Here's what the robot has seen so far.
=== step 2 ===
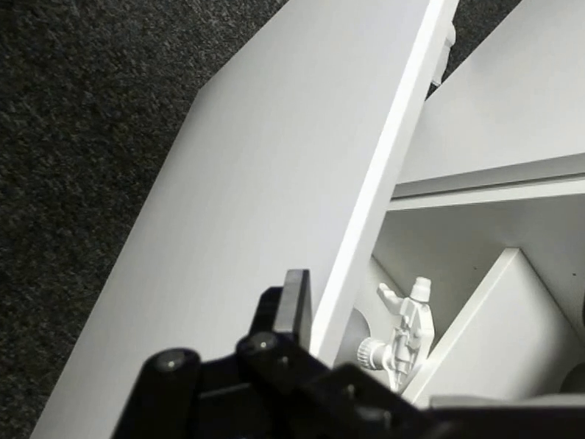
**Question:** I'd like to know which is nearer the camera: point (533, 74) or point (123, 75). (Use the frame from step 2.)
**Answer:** point (533, 74)

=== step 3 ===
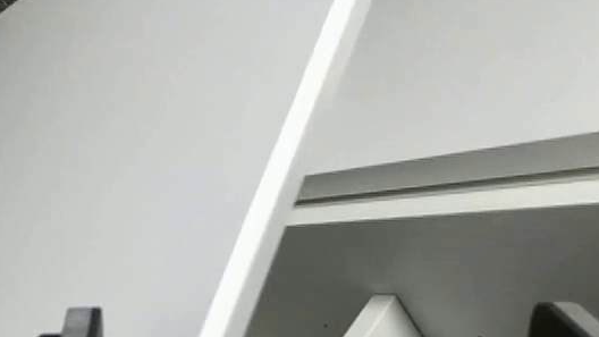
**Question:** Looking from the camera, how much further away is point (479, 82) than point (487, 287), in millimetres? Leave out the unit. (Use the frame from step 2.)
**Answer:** 236

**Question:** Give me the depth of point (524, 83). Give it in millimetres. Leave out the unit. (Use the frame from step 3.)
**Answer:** 463

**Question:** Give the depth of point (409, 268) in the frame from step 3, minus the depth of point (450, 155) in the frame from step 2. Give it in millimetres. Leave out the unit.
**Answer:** -85

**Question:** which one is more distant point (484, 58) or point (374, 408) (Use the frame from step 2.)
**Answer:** point (484, 58)

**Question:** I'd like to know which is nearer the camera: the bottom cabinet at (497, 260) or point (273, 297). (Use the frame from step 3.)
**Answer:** bottom cabinet at (497, 260)

